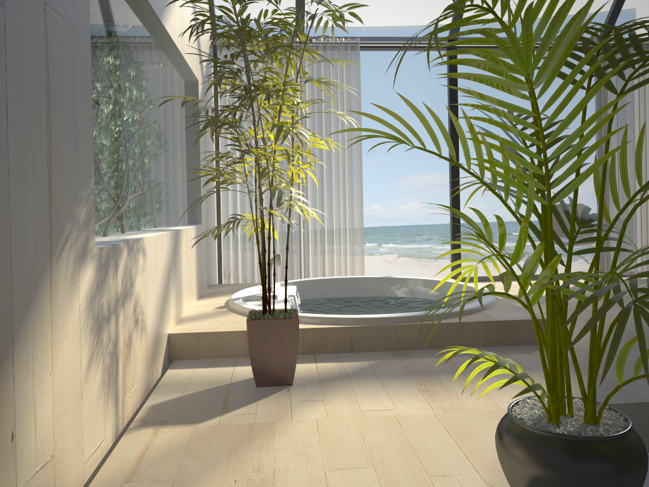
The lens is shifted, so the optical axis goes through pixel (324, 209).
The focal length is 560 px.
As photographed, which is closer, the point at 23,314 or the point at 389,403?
the point at 23,314

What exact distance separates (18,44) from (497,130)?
587 inches

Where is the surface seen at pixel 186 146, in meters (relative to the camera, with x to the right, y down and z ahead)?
(-0.86, -0.40, 3.52)

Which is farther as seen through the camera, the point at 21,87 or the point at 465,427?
the point at 465,427

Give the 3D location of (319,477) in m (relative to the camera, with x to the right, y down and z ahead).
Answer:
(-0.01, 0.69, 1.44)

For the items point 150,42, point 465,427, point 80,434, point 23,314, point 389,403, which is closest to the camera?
point 23,314

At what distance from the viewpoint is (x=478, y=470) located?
1458 mm

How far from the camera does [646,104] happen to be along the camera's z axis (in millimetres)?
4974

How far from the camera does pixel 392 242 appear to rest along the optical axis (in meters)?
15.3

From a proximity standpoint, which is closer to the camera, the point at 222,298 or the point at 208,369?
the point at 208,369

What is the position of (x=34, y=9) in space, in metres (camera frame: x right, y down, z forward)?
(-0.63, -0.43, 1.22)

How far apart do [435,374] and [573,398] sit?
101 cm

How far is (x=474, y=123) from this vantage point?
49.5 feet

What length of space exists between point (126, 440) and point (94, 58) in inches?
46.4

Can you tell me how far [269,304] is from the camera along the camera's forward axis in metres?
2.23

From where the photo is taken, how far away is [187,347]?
2582 millimetres

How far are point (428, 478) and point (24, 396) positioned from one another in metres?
0.96

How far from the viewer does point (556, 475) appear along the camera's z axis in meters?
1.08

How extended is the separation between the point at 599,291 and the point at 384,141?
47.6 ft

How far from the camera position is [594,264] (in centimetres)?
122

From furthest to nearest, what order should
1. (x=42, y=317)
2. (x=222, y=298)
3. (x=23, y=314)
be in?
(x=222, y=298) → (x=42, y=317) → (x=23, y=314)

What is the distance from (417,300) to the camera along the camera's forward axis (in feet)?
12.9

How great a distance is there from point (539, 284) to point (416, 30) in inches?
596
